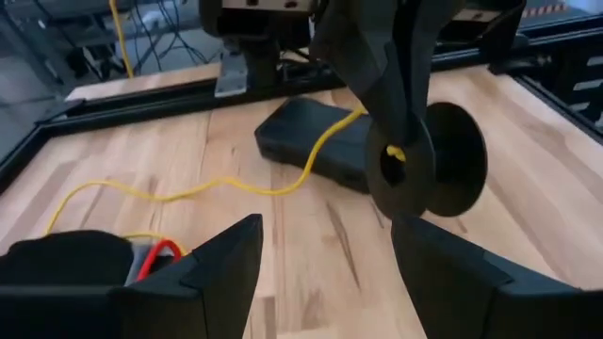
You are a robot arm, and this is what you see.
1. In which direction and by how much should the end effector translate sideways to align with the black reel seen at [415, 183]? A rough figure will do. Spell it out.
Right two inches.
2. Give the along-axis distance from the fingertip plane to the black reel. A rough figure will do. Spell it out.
Two inches.
